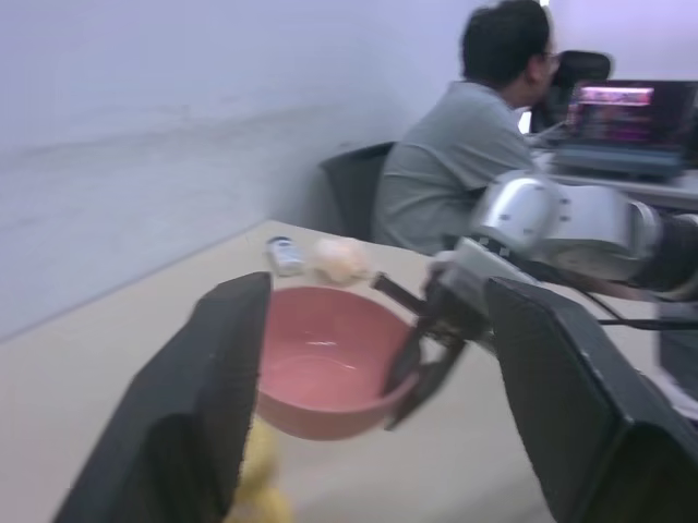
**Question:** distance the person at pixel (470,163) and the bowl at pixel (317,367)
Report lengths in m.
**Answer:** around 0.741 metres

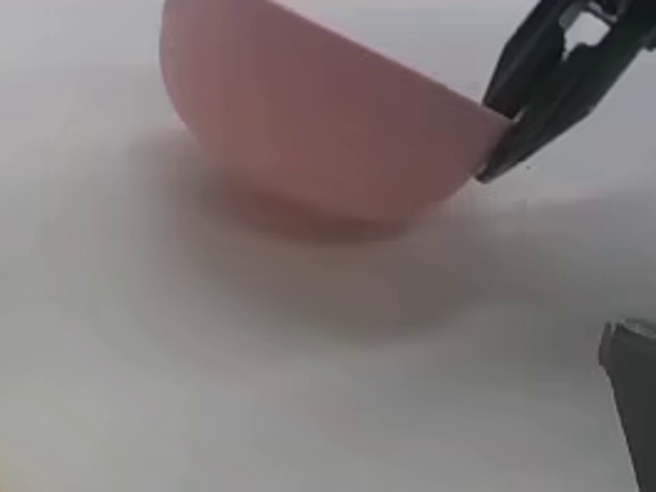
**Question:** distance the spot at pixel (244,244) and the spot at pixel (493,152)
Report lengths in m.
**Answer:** around 0.085 metres

